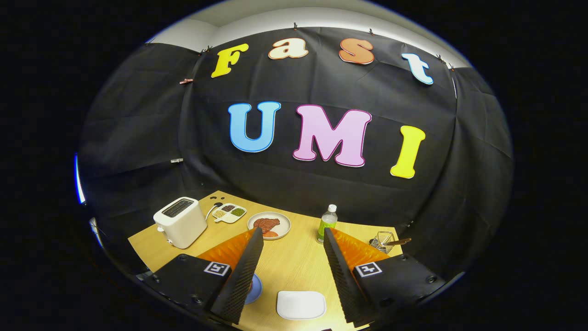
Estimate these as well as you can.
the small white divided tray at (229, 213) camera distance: 69.8 centimeters
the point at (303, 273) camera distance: 40.2 centimeters
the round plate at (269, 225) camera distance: 63.3 centimeters
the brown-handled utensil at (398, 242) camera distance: 40.4 centimeters
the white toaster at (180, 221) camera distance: 38.9 centimeters
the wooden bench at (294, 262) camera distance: 45.6 centimeters
